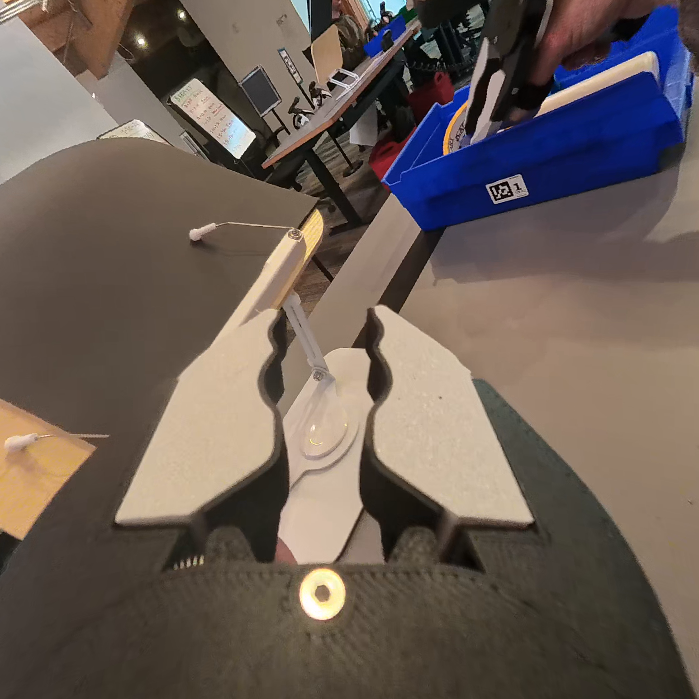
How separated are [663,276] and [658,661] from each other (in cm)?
33.2

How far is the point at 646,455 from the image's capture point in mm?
231

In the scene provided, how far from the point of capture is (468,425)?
0.08 metres

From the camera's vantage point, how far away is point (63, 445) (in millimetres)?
214

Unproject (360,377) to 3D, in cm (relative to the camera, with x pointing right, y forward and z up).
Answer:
(1.0, 41.6, -3.1)

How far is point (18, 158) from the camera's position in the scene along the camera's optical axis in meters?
3.23

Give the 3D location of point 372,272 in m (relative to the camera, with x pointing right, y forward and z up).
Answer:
(0.032, 0.565, 0.120)

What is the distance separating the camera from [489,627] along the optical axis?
4.8cm

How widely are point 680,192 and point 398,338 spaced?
384 millimetres

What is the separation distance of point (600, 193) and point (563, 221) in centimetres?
4.4

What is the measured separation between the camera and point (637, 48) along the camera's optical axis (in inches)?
17.37

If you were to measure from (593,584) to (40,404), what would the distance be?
0.29 meters

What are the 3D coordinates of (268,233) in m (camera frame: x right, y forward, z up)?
(-0.075, 0.325, 0.106)

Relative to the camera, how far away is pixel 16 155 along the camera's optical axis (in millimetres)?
3213

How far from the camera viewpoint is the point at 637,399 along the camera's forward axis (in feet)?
0.83

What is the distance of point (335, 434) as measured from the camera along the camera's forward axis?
372mm
